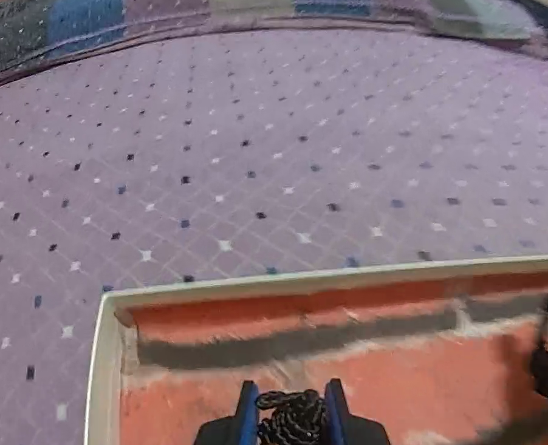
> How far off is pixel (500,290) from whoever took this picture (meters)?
Estimated at 0.221 meters.
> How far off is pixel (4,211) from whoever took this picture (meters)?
Estimated at 0.287 meters.
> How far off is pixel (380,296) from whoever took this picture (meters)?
Estimated at 0.209 meters.
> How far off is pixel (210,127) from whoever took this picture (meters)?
Estimated at 0.368 meters.
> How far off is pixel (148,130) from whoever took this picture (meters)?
Estimated at 0.370 meters.
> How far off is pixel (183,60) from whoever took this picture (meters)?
Estimated at 0.543 meters.
